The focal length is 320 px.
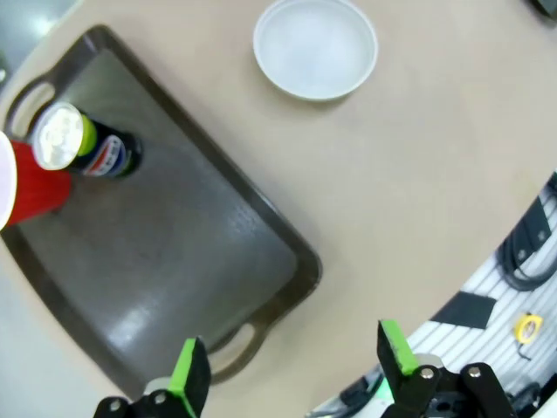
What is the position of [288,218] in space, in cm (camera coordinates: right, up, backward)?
(1.0, -1.0, -31.6)

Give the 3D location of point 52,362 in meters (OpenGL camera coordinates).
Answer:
(-0.298, -0.202, -0.307)

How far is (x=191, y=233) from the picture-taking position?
305 millimetres

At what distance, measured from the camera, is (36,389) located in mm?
309

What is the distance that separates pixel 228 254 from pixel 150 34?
0.25m

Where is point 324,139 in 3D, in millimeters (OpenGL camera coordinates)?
(47, 71, -315)

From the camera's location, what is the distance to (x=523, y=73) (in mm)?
342

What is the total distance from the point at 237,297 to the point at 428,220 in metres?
0.23

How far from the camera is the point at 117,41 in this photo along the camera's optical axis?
11.12 inches

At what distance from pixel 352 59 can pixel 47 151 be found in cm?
29.8

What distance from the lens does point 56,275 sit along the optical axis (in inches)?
11.72

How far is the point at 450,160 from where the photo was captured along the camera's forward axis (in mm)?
332

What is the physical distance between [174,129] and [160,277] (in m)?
0.15

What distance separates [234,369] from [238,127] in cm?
25.1

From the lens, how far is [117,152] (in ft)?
0.85

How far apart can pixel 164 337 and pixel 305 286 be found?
0.535 ft

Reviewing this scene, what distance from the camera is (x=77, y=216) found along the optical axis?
0.29m

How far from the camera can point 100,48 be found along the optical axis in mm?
284
